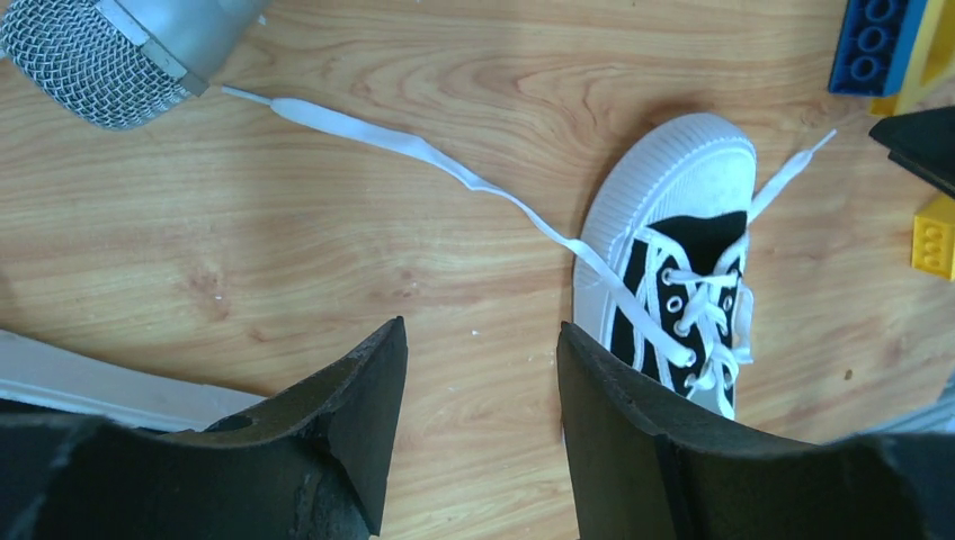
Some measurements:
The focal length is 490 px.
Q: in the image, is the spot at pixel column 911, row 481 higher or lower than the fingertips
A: lower
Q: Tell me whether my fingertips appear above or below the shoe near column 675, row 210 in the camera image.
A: below
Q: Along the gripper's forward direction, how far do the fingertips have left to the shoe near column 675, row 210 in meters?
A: 0.104
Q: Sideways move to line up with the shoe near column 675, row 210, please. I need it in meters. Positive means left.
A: -0.099
